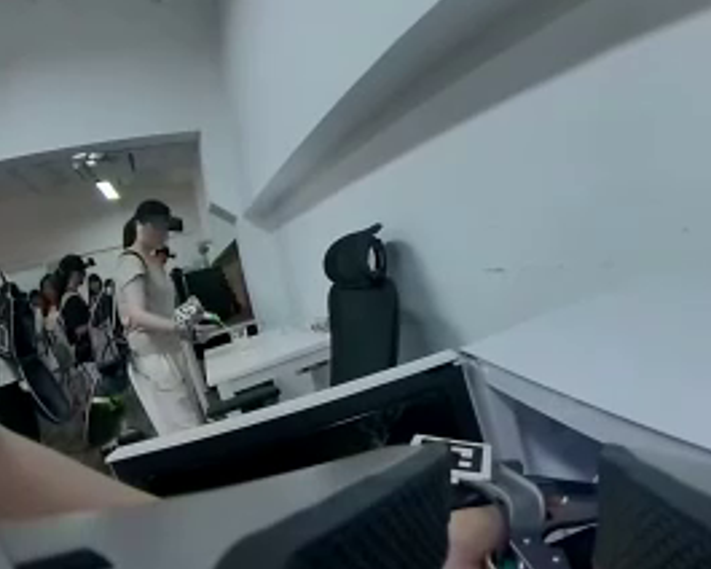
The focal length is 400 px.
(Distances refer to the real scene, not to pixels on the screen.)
Operator: Tell me how far it is between the spot at pixel (462, 390) and the spot at pixel (334, 14).
Robot: 105.7 cm.
Operator: How much extra depth does the spot at pixel (250, 221) have over the spot at pixel (312, 323)?
Robot: 81.6 cm.
Operator: Which one is farther, camera-wise: the spot at pixel (334, 14) or the spot at pixel (540, 505)?
Robot: The spot at pixel (334, 14).
Operator: i need the depth for the spot at pixel (315, 114)
Robot: 124.0 cm.
Operator: Do you think the spot at pixel (462, 390) or the spot at pixel (543, 108) is closer to the camera?
Robot: The spot at pixel (462, 390).
Operator: Give the 3D distance separating the spot at pixel (315, 114) and the spot at pixel (543, 108).
Robot: 78.3 cm.
